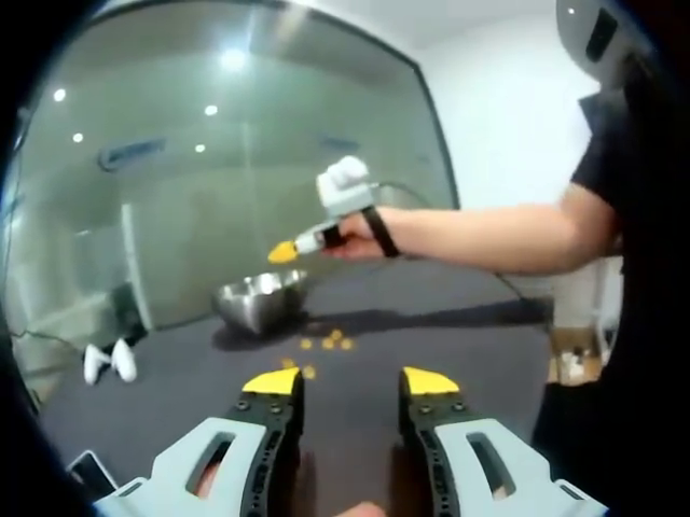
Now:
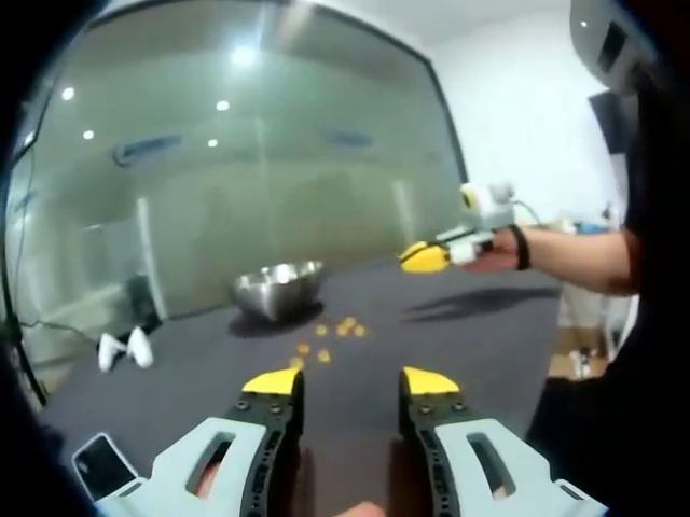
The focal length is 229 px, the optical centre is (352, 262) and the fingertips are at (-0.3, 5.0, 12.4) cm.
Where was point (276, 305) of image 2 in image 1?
[260, 317]
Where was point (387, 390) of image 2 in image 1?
[383, 394]
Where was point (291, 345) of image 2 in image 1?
[276, 358]
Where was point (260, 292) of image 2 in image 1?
[243, 304]
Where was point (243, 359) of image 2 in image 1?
[227, 372]
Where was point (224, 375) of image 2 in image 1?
[210, 387]
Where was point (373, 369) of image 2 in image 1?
[366, 376]
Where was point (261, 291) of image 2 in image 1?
[244, 303]
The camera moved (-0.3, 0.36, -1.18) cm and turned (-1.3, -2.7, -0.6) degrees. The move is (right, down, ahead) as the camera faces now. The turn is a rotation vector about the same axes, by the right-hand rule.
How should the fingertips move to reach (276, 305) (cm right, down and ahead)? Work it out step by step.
Same point in image 1: (260, 317)
Lens distortion: small
Corrected for the turn = (260, 317) rotated by (1.3, 2.7, 0.6) degrees = (272, 310)
Disparity in y = 310 - 305 = 5 px, too small to triangulate
Estimated depth ≈ 35.8 cm
Right of the camera ≈ -12.5 cm
Down from the camera ≈ 7.1 cm
Offset = (right, down, depth) - fingertips = (-12.5, 7.1, 35.8) - (-0.3, 5.0, 12.4) = (-12.2, 2.1, 23.4) cm
Between the fingers? no
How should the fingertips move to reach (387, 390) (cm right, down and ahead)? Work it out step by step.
Same point in image 1: (383, 394)
Lens distortion: too large to triangulate
Estimated depth ≈ 19.2 cm
Right of the camera ≈ 3.3 cm
Down from the camera ≈ 12.2 cm
Offset = (right, down, depth) - fingertips = (3.3, 12.2, 19.2) - (-0.3, 5.0, 12.4) = (3.6, 7.2, 6.8) cm
Between the fingers? no
